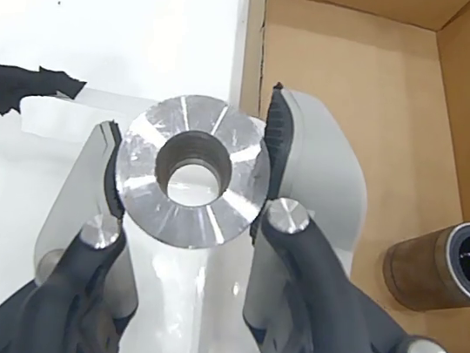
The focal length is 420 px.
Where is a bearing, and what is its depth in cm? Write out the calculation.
Pixel: (444, 268)
Edge pixels: (446, 227), (452, 309)
Apparent size = sqrt((452 - 446)^2 + (309 - 227)^2) = 82 px
Actual size ≈ 5.2 cm
Depth = focal length * actual size / apparent size = 420 * 5.2 / 82 = 26.6 cm
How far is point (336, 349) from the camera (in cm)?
6.5
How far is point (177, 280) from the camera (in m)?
0.288
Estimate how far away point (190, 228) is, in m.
0.105
